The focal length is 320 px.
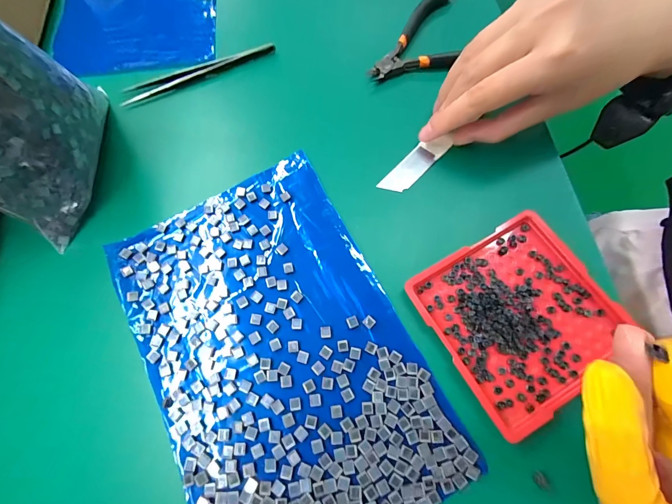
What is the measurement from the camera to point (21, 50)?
0.178 m

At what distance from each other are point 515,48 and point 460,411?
20.4 cm

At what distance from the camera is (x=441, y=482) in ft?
0.555

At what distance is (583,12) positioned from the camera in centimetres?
15.9

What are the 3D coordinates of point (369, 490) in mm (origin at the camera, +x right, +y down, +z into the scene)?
(18, 126, 170)

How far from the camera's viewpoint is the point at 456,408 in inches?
7.10

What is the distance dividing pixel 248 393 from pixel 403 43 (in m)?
0.288

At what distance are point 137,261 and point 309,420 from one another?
0.500 feet

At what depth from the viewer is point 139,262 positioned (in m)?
0.217

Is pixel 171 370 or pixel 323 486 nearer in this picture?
pixel 323 486

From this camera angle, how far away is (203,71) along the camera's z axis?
0.268m

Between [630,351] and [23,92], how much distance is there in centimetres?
31.1

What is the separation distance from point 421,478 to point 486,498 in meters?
0.035

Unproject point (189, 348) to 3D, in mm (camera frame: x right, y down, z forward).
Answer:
(-91, 59, 199)

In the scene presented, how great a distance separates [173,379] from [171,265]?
73 millimetres

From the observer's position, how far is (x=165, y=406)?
0.189 meters

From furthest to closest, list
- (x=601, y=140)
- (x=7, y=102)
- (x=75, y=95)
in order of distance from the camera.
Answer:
(x=601, y=140)
(x=75, y=95)
(x=7, y=102)

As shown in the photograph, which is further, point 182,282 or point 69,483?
point 69,483

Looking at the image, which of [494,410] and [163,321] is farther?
[163,321]

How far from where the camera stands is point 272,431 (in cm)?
18.2

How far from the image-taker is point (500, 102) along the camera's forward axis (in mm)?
189

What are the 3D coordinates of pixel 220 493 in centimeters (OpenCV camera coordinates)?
(-6.2, 12.9, 17.3)

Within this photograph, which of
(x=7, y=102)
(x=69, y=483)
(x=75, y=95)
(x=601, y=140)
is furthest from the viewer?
(x=69, y=483)
